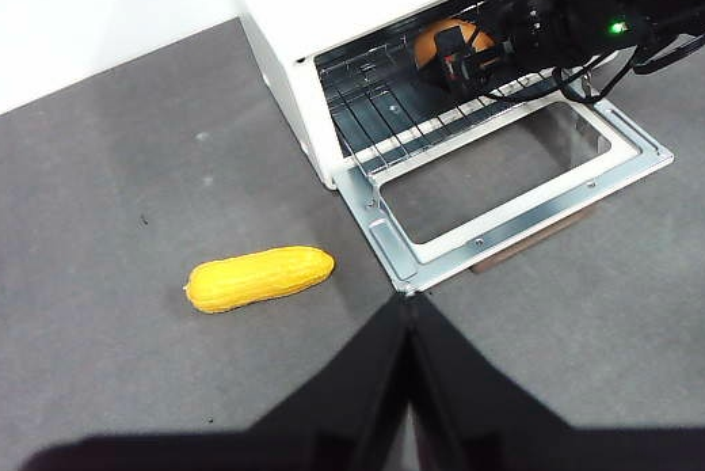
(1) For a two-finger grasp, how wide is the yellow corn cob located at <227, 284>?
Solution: My estimate is 4.4 centimetres.
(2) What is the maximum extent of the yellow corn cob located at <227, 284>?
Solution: It's 13.4 centimetres long.
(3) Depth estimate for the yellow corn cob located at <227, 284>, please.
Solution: It's about 55.9 centimetres away.
